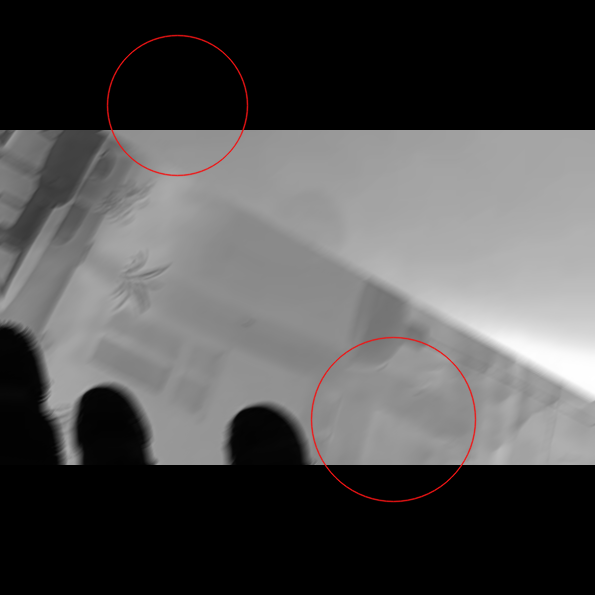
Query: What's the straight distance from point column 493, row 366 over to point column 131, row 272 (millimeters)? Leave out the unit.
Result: 477
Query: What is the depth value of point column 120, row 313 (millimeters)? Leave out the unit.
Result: 686
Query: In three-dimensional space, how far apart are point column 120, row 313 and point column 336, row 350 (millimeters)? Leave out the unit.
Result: 273
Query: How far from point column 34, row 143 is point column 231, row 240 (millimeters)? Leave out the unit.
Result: 295
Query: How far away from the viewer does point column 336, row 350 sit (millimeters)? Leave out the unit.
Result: 761
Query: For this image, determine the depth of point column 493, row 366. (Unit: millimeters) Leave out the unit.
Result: 829
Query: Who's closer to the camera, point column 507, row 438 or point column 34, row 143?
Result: point column 34, row 143
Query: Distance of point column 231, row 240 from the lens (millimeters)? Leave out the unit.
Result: 770
